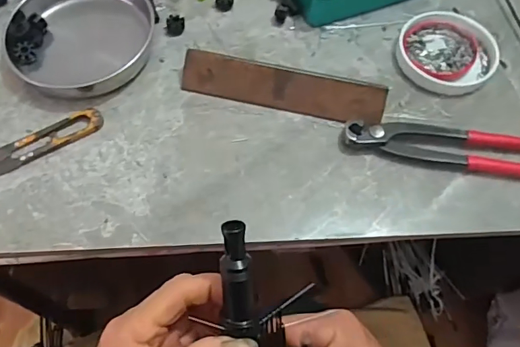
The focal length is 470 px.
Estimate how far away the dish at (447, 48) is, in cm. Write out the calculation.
Endpoints: (394, 53), (500, 53)
Actual size ~ 10.0 cm
Apparent size = 500 - 394 = 106 px
Distance = focal length * actual size / apparent size = 470 * 10.0 / 106 = 44.3 cm
